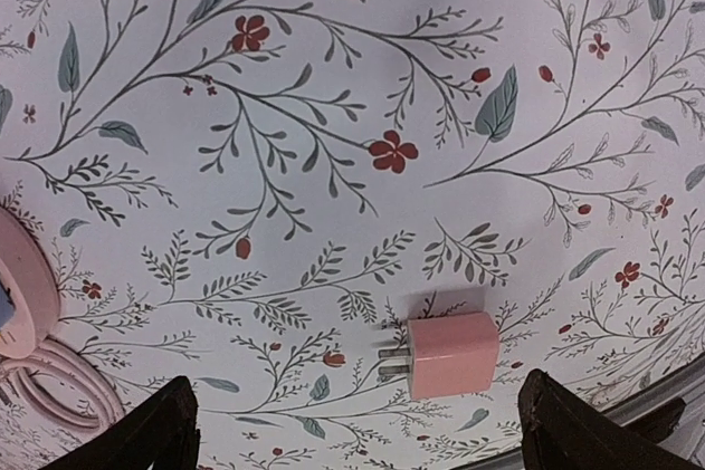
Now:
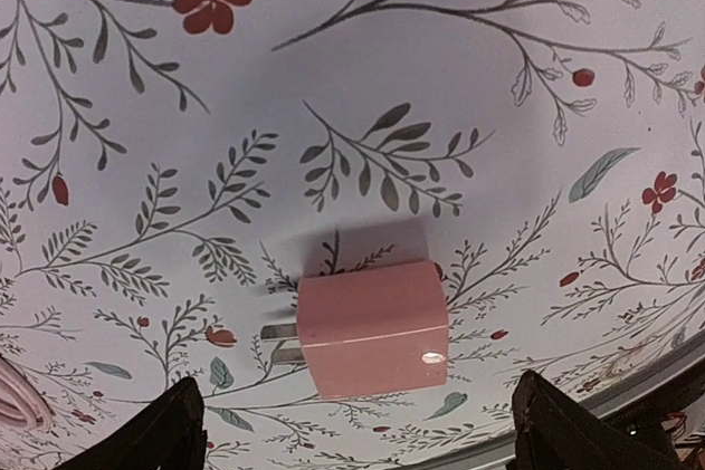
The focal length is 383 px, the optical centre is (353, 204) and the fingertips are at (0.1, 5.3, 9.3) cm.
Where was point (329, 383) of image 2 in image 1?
[423, 386]
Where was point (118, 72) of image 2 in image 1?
[321, 181]
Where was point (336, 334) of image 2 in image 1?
[437, 352]
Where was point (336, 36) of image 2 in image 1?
[459, 183]
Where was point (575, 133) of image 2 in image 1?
[576, 240]
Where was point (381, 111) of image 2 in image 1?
[474, 226]
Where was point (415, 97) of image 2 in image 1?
[493, 219]
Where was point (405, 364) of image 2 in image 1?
[469, 374]
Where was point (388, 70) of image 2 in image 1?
[482, 204]
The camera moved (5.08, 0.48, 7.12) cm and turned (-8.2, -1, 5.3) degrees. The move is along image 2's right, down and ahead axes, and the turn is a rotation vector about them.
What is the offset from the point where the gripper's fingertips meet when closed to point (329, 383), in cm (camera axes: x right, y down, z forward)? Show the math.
Match in image 1: (423, 386)
Lens distortion: too large to triangulate
Estimated depth ≈ 10.9 cm
Right of the camera ≈ -0.8 cm
Down from the camera ≈ 5.5 cm
From the fingertips = (right, down, depth) - fingertips = (-0.8, 5.5, 10.9) - (0.1, 5.3, 9.3) = (-0.9, 0.2, 1.6) cm
Between the fingers? maybe
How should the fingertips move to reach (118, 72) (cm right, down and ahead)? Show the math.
Match in image 1: (321, 181)
Lens distortion: too large to triangulate
Estimated depth ≈ 8.6 cm
Right of the camera ≈ -6.4 cm
Down from the camera ≈ -3.6 cm
From the fingertips = (right, down, depth) - fingertips = (-6.4, -3.6, 8.6) - (0.1, 5.3, 9.3) = (-6.5, -8.9, -0.7) cm
Between the fingers? no
